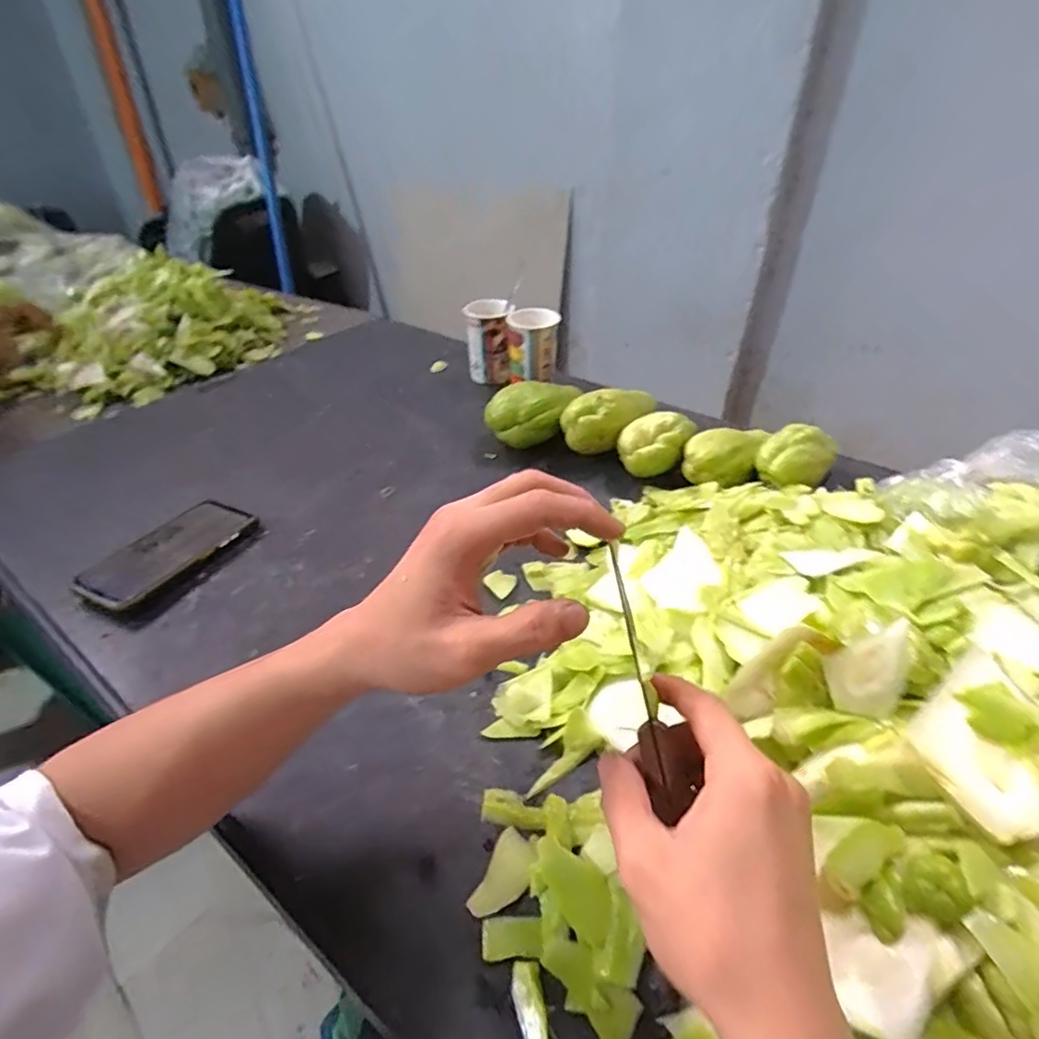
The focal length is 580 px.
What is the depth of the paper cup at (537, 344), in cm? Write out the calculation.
Edge pixels: (533, 307), (533, 380)
Physical size ≈ 11.0 cm
Size in pixels = 380 − 307 = 73 px
Depth = focal length × physical size / size in pixels = 580 × 11.0 / 73 = 87.4 cm
